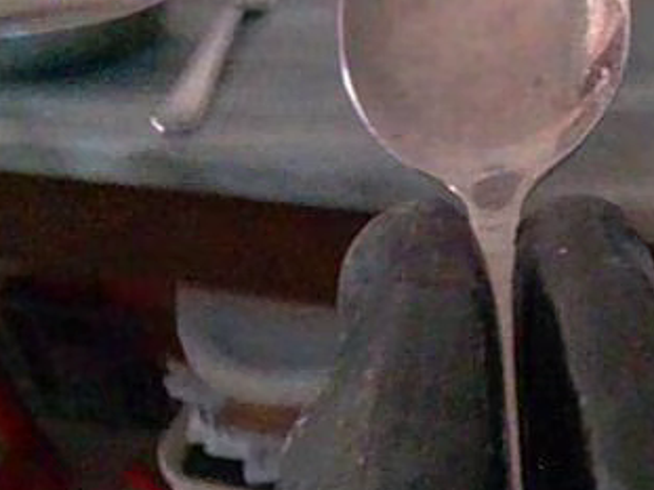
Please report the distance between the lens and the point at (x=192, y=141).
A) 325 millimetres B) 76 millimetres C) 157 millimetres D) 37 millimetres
A
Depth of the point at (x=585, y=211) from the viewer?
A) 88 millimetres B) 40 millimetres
A
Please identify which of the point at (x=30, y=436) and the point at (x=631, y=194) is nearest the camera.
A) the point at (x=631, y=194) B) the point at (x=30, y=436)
A
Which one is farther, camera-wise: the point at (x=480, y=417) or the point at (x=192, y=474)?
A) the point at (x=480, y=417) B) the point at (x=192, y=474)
B
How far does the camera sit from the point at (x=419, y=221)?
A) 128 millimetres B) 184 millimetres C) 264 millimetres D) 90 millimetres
D
